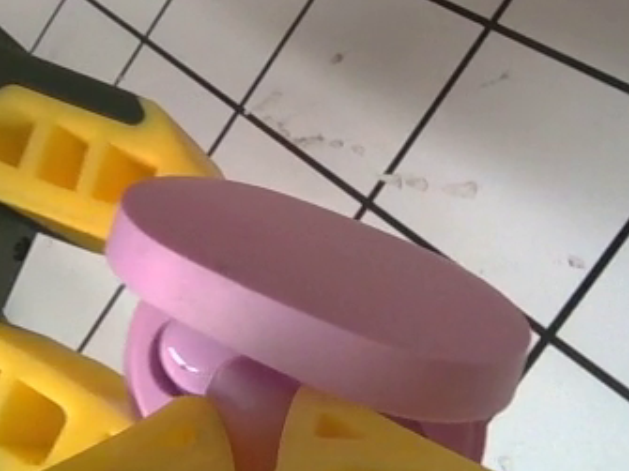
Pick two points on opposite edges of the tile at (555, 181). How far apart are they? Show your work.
Actual size ≈ 9.2 cm
Edges: (445, 101), (618, 227)
Size in pixels = √((618 - 445)² + (227 - 101)²) = 214 px
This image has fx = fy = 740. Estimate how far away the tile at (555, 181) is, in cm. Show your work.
Distance from the camera = focal length · actual size / size in pixels = 740 · 9.2 / 214 = 31.8 cm
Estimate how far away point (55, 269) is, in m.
0.47
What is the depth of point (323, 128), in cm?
37.8
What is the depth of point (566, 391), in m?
0.28
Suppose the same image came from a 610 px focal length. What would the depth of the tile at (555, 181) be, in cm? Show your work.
Distance from the camera = focal length · actual size / size in pixels = 610 · 9.2 / 214 = 26.2 cm
